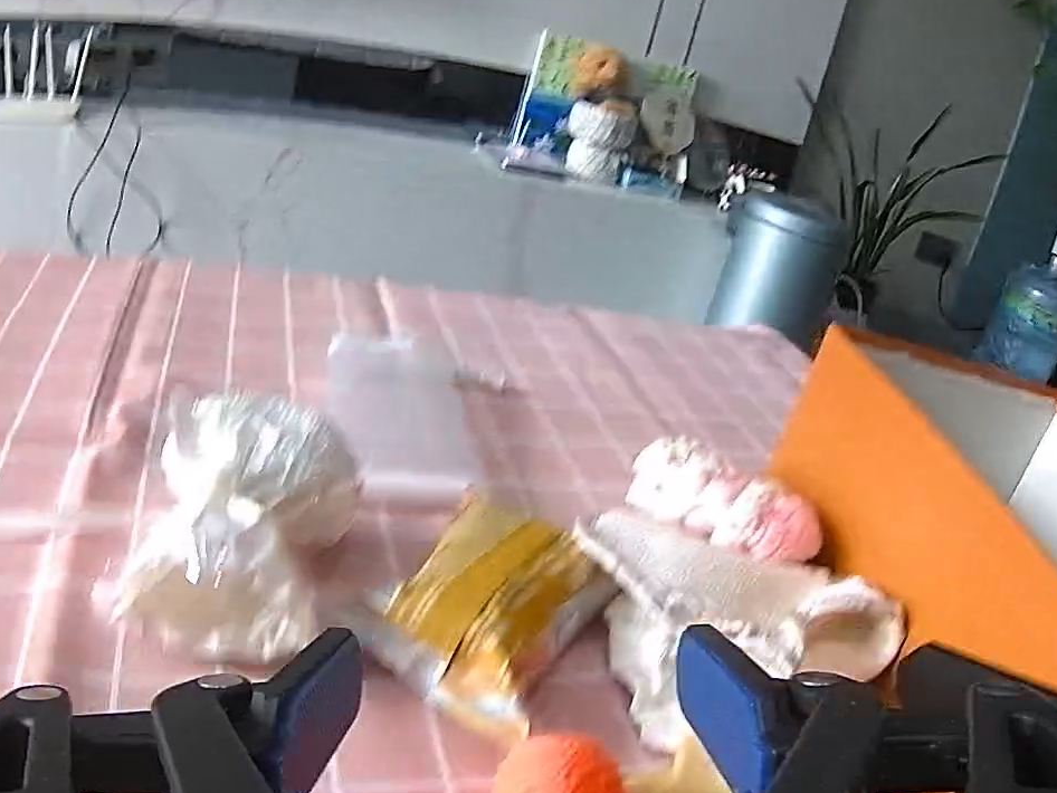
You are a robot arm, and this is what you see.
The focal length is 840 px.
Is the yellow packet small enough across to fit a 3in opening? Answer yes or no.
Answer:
yes
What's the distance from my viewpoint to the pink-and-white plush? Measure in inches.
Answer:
14.7
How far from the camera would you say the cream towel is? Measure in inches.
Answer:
13.1
